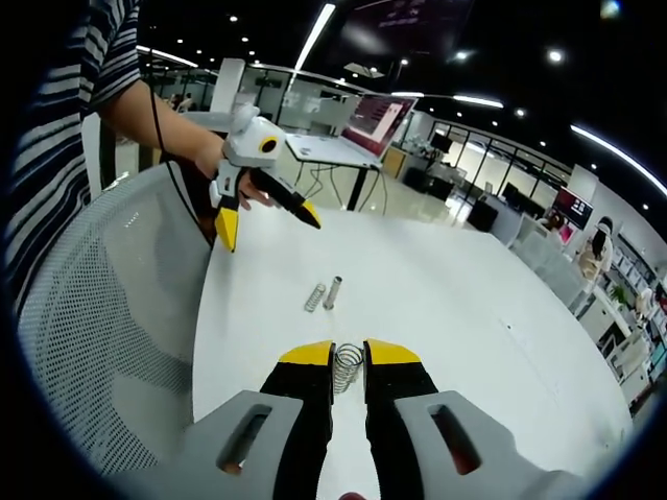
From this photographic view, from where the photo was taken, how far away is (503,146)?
3827 millimetres

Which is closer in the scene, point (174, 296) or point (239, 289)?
point (174, 296)

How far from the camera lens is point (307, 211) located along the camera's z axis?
0.33 m

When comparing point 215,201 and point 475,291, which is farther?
point 475,291

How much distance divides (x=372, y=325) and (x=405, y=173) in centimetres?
506.7

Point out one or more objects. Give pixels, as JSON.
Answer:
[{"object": "mesh chair", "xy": [94, 343]}]

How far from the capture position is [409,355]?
0.280 feet

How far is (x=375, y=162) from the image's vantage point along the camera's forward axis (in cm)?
61.9

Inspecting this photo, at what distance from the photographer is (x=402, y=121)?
54.4 cm

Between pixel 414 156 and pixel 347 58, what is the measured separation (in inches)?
117.11

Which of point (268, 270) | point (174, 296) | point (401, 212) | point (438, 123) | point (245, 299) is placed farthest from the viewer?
point (438, 123)

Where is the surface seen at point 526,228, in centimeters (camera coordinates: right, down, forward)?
(215.2, -23.6, 176.1)

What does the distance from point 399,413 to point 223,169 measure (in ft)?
0.97

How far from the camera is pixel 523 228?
72.05 inches

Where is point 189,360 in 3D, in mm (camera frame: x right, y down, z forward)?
(-190, 145, 217)

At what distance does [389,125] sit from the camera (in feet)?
1.93

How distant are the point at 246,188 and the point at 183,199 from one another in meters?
0.11

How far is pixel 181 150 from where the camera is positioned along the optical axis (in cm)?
24.8
